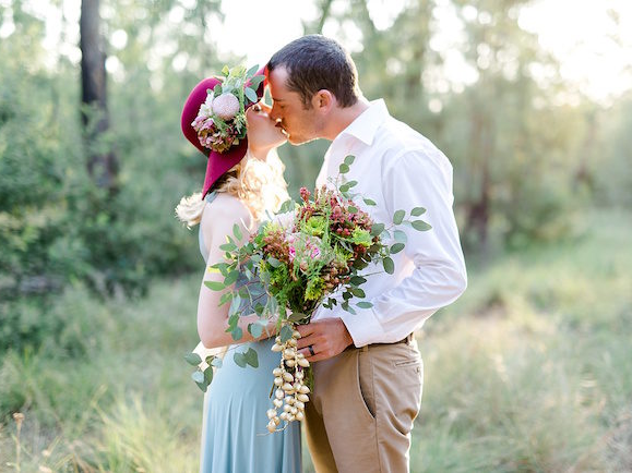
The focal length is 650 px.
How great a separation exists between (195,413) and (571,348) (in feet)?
12.3

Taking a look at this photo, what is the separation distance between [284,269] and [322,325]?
390 millimetres

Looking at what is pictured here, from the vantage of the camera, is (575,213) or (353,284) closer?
(353,284)

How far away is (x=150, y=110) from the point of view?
1245cm

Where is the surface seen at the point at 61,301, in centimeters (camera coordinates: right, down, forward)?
(-250, 64, 636)

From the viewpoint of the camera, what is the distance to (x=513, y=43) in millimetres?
13573

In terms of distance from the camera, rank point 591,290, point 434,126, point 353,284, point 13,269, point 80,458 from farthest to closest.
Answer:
1. point 434,126
2. point 591,290
3. point 13,269
4. point 80,458
5. point 353,284

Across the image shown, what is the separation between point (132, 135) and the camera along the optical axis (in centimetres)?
902

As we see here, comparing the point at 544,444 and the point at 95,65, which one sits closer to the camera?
the point at 544,444

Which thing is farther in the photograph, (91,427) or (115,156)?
(115,156)

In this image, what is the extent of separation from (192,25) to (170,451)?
5726 millimetres

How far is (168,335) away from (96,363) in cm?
163

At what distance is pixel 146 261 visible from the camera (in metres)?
8.67

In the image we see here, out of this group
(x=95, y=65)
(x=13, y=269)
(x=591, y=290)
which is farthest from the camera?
(x=591, y=290)

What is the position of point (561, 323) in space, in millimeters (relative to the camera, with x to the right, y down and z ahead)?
(3109, 1098, 8227)

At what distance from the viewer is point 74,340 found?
6.20 meters

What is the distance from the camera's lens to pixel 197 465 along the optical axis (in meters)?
3.72

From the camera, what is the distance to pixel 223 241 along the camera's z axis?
2.42 metres

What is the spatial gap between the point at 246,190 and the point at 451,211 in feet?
2.74

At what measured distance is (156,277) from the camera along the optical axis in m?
10.2

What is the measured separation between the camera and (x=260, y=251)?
211cm

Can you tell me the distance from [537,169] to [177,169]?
30.4ft

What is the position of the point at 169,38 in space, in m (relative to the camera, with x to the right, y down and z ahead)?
(-2.43, -3.29, 10.78)
